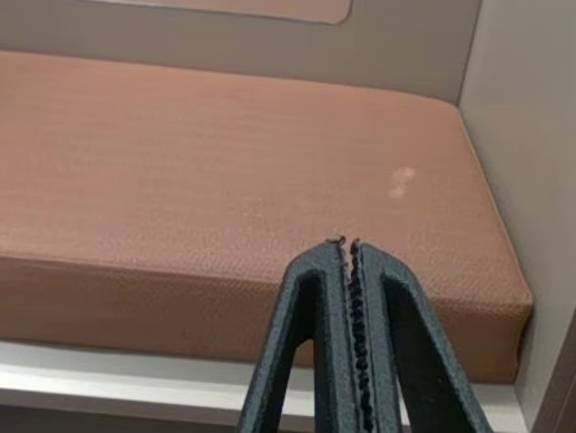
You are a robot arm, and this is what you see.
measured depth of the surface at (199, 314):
65.8 cm
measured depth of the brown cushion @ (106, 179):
75.4 cm
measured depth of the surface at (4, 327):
66.7 cm
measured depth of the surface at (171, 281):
64.7 cm
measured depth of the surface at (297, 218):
72.8 cm
